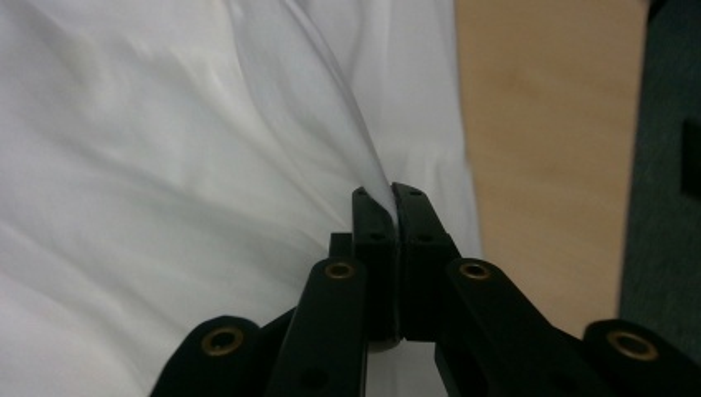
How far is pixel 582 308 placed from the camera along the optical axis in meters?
0.174

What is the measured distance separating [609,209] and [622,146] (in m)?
0.056

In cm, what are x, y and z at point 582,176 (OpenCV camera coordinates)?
(14.1, -1.3, 21.6)

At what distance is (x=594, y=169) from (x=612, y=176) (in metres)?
0.011

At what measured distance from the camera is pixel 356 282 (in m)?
0.069

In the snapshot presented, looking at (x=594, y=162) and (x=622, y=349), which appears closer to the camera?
(x=622, y=349)

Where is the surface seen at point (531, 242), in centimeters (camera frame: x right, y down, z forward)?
(9.6, 2.3, 18.9)

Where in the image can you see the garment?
[207, 149]

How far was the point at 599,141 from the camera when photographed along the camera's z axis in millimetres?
232

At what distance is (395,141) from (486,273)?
0.514 feet

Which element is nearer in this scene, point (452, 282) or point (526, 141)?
point (452, 282)

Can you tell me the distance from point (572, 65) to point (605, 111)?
4.8 centimetres

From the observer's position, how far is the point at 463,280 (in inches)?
2.75

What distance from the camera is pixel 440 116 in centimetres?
22.9

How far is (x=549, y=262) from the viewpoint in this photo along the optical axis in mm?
185

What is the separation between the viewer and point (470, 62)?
0.862 ft

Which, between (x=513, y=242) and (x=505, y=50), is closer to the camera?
(x=513, y=242)

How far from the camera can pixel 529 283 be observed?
0.178m
